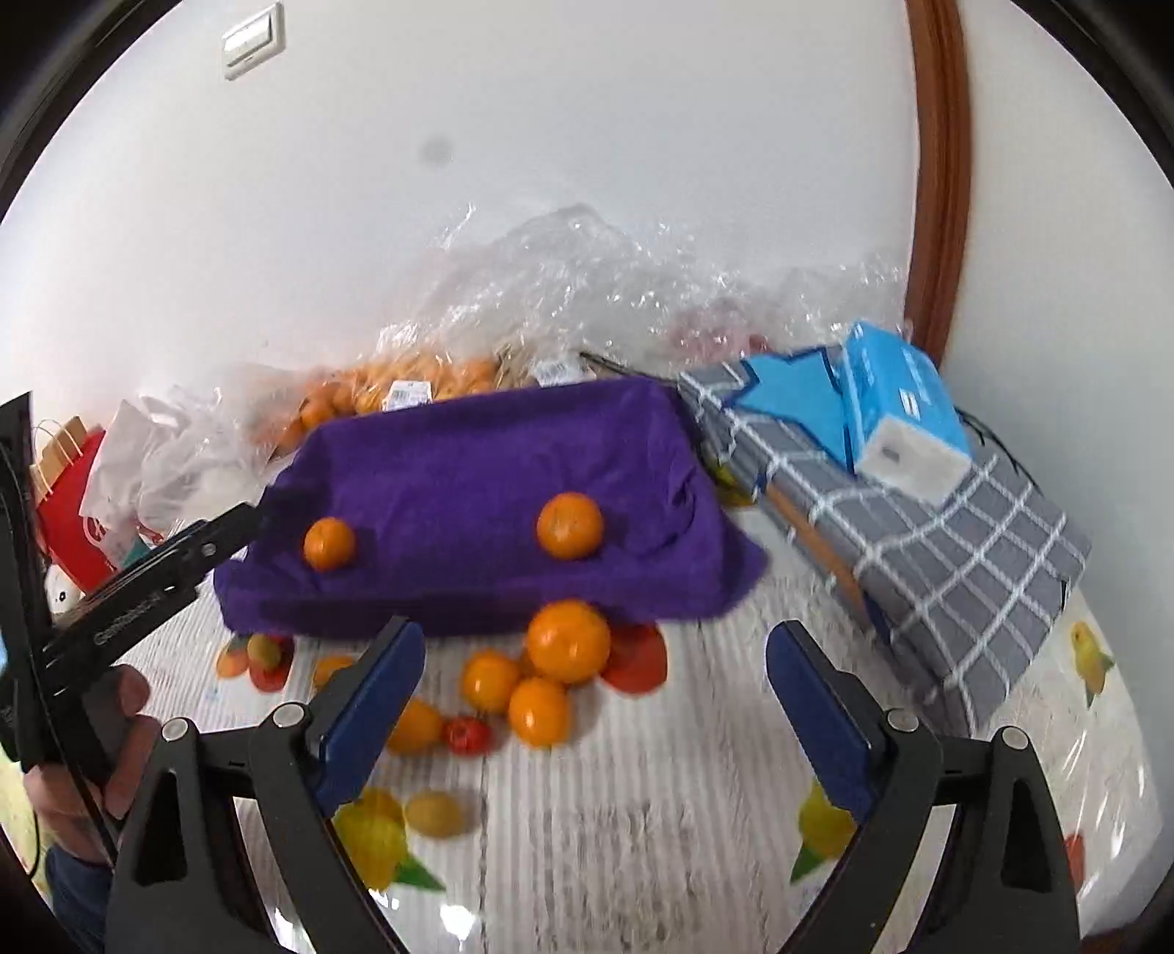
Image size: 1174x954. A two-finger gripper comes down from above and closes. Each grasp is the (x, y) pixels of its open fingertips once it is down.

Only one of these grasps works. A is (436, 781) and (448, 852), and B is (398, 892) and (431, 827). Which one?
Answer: A

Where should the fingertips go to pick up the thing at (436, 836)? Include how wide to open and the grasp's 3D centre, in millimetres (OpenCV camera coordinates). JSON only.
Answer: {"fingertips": [[428, 856], [453, 775]], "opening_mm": 48, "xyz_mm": [-76, 155, 172]}

